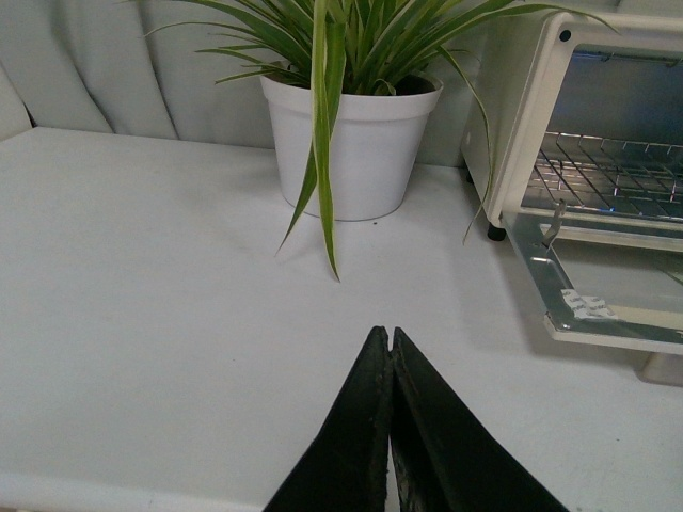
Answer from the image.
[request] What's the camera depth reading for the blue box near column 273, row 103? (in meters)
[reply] Not in this picture
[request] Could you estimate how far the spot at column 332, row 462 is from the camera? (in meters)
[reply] 0.06
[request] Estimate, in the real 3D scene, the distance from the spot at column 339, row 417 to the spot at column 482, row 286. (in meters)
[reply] 0.33
